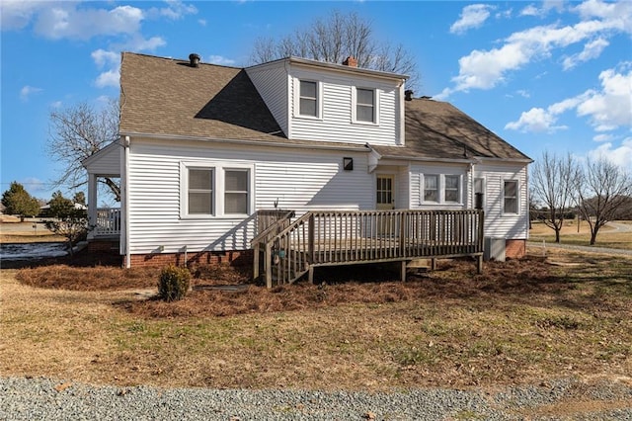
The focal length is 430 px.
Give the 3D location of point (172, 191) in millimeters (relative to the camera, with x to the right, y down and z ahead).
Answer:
(-3737, -501, 11289)

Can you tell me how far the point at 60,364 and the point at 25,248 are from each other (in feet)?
53.4

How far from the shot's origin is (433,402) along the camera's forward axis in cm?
391

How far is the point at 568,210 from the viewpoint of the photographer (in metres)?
33.2

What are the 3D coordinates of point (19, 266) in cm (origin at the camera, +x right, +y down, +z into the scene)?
(-819, 154, 1198)

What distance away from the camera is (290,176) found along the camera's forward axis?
1272 centimetres

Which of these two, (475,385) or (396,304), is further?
(396,304)

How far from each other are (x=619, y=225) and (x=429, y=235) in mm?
46818

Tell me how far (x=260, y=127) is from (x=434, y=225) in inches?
228

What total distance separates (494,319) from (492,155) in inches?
407

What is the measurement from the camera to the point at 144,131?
1076 centimetres

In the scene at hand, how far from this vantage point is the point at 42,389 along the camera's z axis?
4.00 meters

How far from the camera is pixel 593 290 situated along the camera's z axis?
9578mm

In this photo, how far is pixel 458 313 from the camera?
7.33m

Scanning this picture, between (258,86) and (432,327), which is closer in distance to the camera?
(432,327)

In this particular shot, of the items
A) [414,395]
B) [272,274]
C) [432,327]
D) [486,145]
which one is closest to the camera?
[414,395]

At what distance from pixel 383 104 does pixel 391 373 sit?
430 inches

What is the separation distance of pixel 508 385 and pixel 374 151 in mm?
9562

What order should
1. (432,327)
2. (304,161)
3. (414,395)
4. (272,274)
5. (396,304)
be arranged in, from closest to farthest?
(414,395)
(432,327)
(396,304)
(272,274)
(304,161)

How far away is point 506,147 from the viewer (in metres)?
16.9

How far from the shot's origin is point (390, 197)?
14.5 m

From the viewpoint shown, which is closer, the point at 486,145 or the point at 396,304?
the point at 396,304

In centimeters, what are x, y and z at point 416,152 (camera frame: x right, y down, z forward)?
(326, -188, 1412)
